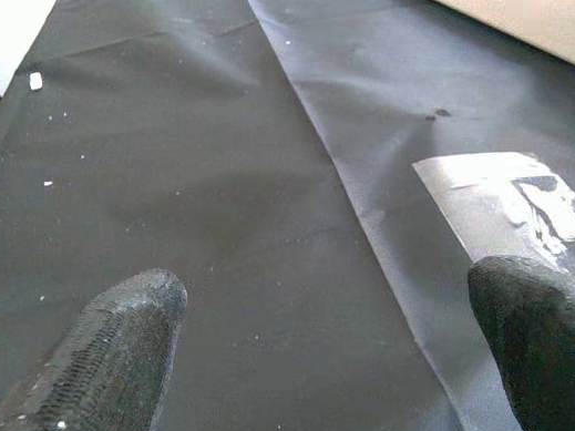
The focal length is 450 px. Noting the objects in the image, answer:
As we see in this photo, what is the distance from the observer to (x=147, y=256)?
0.20 metres

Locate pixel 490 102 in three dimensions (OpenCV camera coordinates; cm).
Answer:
(11.8, -6.6, 26.3)

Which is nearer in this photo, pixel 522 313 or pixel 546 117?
pixel 522 313

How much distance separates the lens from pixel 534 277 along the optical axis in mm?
80

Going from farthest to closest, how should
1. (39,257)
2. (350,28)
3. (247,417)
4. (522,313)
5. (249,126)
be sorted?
1. (350,28)
2. (249,126)
3. (39,257)
4. (247,417)
5. (522,313)

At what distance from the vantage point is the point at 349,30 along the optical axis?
1.140ft

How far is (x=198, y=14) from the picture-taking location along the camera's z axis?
1.284ft

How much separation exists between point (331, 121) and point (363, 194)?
0.07 metres

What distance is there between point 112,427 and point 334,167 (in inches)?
7.26

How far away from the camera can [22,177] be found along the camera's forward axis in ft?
0.83

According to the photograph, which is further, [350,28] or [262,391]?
[350,28]

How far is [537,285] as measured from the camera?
0.08 meters

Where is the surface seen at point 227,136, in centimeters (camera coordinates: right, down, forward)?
(-3.4, -4.5, 26.2)

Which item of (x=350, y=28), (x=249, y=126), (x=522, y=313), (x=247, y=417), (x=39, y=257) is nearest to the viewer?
(x=522, y=313)

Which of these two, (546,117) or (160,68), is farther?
(160,68)

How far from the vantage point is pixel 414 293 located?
173 millimetres

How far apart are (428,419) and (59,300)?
5.90 inches

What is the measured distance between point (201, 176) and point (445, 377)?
0.15 metres

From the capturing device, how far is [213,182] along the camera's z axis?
23.4 cm

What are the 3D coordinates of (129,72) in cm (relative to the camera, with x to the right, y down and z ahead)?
(-11.4, -10.3, 33.0)

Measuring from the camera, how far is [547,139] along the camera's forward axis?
0.767 feet

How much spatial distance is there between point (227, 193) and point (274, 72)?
0.12 metres

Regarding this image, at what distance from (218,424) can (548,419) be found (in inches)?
4.02
